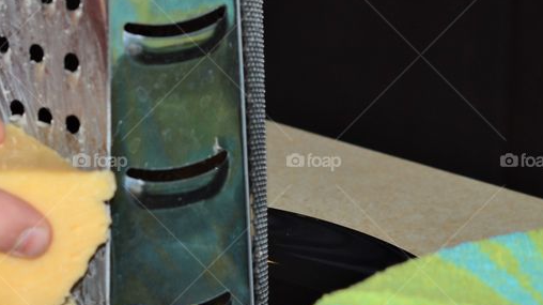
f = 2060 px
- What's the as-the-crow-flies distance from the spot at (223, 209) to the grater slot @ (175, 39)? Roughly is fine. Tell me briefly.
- roughly 7 centimetres
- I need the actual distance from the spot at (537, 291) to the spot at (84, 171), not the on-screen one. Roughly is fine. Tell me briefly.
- Around 17 centimetres.
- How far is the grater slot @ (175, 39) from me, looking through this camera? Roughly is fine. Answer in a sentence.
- Its depth is about 76 centimetres.
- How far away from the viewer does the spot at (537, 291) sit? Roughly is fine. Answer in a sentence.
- That's 72 centimetres.
